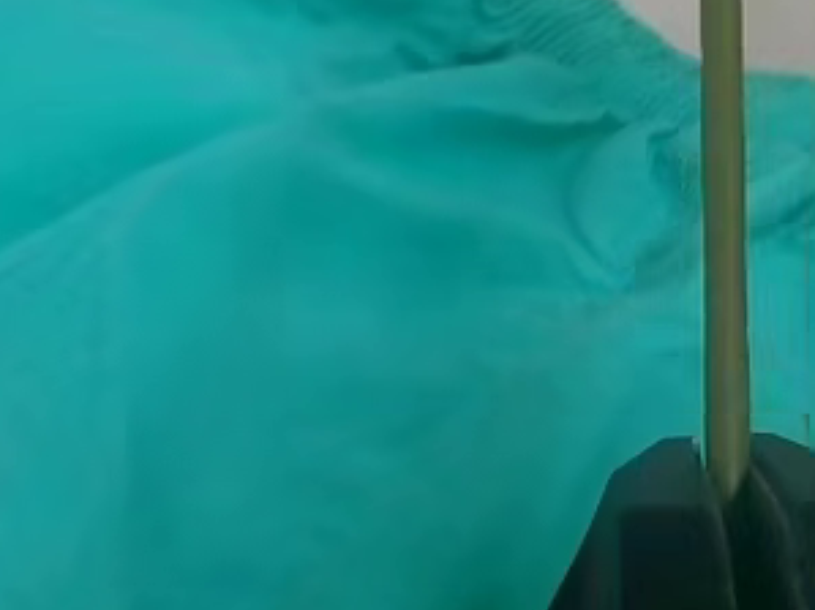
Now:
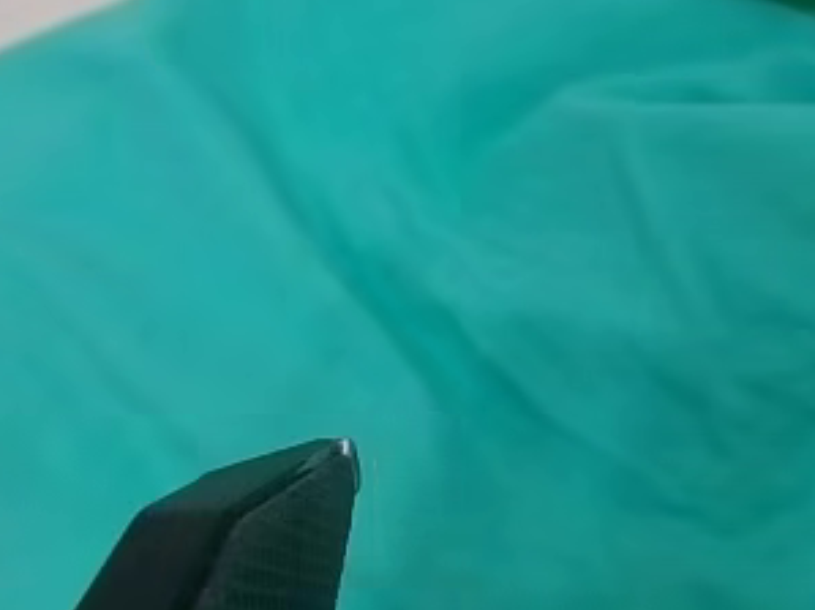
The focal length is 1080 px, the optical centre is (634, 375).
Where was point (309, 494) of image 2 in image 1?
on the gripper
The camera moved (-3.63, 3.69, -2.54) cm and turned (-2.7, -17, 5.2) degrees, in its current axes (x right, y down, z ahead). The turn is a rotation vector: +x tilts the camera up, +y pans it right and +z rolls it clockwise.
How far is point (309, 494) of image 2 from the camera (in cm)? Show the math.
In image 1: it moves with the camera, so can't triangulate
Estimated depth ≈ 9.0 cm
